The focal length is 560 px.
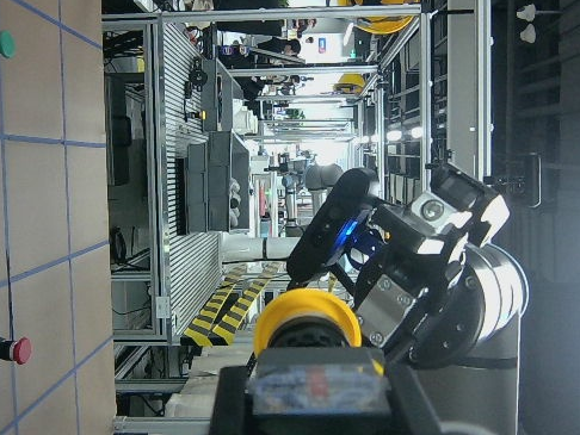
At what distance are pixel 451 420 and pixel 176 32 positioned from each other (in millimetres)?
1840

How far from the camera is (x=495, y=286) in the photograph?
0.306 meters

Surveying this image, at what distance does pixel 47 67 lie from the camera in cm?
101.2

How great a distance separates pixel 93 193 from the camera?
120.8 centimetres

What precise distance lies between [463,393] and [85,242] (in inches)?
36.02

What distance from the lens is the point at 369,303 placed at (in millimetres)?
290

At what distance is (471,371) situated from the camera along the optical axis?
43.2cm

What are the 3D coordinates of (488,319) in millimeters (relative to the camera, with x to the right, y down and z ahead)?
(109, 56, 312)

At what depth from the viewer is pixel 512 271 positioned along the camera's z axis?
1.129 feet

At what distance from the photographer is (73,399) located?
107.1cm

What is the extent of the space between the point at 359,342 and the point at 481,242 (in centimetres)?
7.8

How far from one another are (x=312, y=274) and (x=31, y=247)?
28.70 inches

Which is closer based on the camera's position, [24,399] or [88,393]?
[24,399]

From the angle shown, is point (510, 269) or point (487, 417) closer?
point (510, 269)

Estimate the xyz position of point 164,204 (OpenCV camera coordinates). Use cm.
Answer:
(-39.7, -4.2, 174.9)

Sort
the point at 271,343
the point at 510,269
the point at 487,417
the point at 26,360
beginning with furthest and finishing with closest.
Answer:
the point at 26,360, the point at 487,417, the point at 510,269, the point at 271,343

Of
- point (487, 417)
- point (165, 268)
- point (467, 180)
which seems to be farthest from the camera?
point (165, 268)

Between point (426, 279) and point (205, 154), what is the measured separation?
184.5cm

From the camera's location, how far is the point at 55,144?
1.038 metres

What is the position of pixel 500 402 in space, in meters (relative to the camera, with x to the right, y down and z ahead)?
(0.158, 0.139, 0.428)

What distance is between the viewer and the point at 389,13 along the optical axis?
1.992 meters

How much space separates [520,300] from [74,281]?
92.7 cm

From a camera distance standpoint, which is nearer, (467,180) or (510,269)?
(467,180)
